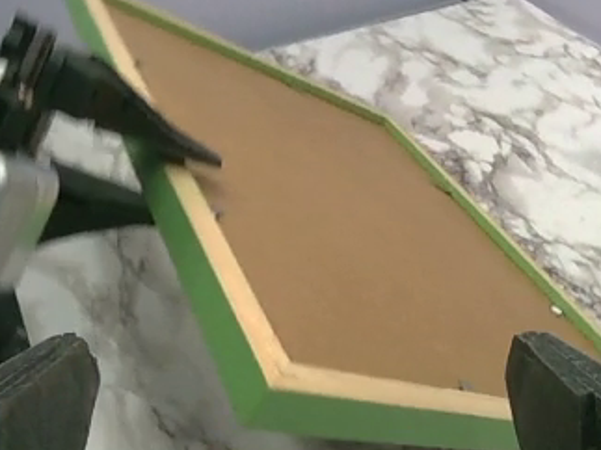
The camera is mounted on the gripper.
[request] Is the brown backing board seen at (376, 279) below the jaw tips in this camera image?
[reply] no
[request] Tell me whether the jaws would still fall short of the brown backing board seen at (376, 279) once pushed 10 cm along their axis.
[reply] yes
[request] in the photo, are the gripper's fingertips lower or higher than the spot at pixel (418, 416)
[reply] higher
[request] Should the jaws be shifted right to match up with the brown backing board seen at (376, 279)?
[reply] yes
